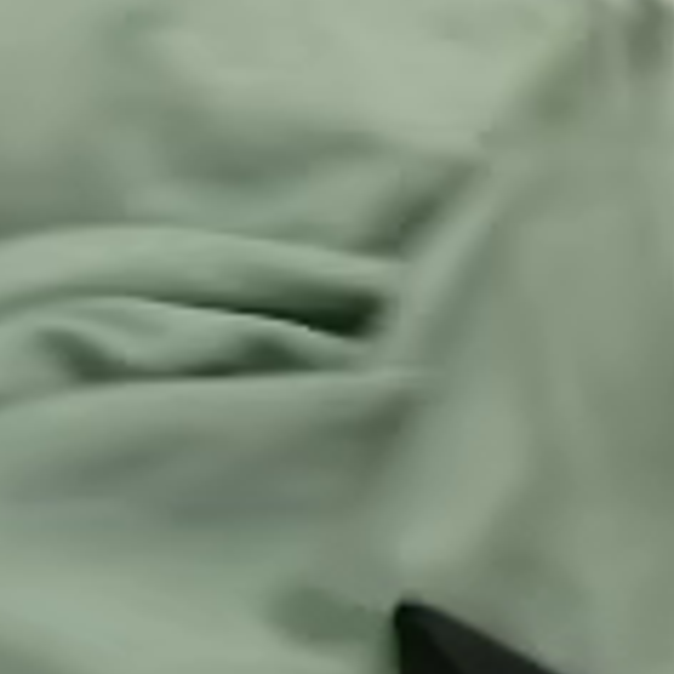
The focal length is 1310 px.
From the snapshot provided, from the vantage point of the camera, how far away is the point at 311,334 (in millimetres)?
265

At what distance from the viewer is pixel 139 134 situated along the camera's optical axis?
265 millimetres

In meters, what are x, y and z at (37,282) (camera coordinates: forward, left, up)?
(0.254, 0.059, 0.011)

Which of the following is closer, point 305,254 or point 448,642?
point 448,642

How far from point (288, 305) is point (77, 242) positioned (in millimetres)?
44

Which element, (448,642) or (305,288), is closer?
(448,642)

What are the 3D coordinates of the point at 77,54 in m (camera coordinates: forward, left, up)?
(0.262, 0.052, 0.057)

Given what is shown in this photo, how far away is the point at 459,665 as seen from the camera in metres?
0.173

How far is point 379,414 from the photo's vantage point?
262 mm

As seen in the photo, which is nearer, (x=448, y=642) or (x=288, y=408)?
(x=448, y=642)

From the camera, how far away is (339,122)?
271mm

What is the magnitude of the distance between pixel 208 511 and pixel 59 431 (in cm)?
3.3

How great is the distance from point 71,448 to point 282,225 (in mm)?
64

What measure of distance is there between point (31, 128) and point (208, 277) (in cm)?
4.7

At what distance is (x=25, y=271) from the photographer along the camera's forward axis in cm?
25.5

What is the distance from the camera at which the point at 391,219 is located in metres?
0.272

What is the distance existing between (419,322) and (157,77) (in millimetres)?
73

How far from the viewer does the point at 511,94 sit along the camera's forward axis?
277 millimetres

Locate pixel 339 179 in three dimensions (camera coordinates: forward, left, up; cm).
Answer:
(27.1, 0.0, 3.2)

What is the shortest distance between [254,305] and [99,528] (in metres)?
0.055

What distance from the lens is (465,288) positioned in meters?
0.270
